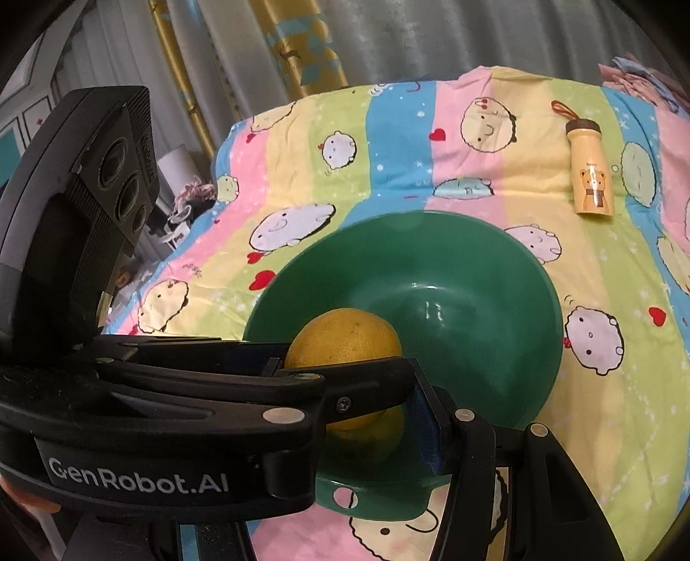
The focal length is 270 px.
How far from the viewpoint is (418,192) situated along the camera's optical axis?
418 millimetres

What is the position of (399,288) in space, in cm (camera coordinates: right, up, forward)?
(5.4, 0.7, 25.1)

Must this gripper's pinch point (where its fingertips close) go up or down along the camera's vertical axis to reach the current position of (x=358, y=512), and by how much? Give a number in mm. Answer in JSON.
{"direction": "down", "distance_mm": 55}

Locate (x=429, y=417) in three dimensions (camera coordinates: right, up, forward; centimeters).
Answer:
(2.8, -4.0, 7.7)

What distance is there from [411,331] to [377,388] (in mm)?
150

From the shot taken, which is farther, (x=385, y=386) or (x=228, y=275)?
(x=228, y=275)

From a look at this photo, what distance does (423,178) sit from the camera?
1.355ft

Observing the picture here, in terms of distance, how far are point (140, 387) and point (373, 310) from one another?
0.22 m

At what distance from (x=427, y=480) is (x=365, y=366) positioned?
5.8cm

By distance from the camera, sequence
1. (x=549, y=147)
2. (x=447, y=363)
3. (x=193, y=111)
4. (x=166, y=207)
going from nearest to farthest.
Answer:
(x=447, y=363) < (x=549, y=147) < (x=193, y=111) < (x=166, y=207)

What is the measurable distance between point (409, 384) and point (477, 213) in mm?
313

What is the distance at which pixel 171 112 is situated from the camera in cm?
88.9

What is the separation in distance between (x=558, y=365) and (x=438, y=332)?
0.407 ft

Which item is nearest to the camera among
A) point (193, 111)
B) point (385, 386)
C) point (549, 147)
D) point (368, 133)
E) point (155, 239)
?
point (385, 386)

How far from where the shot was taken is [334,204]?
1.525ft

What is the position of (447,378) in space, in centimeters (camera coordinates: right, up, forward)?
(8.0, -6.4, 18.6)

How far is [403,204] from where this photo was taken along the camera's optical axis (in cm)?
39.9

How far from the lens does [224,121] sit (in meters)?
0.84

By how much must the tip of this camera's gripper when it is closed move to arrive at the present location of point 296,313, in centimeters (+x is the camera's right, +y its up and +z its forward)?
(-4.0, 2.0, 9.3)

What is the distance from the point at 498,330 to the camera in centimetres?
18.6

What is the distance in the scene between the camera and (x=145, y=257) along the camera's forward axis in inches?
72.32

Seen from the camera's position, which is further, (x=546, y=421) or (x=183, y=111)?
(x=183, y=111)

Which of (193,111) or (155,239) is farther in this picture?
(155,239)

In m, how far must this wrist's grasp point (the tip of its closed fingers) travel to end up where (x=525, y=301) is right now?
0.13

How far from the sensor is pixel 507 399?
143mm

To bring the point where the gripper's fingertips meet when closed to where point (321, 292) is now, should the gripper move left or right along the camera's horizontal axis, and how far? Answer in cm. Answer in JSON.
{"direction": "left", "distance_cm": 2.1}

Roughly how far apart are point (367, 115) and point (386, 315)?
1.230 feet
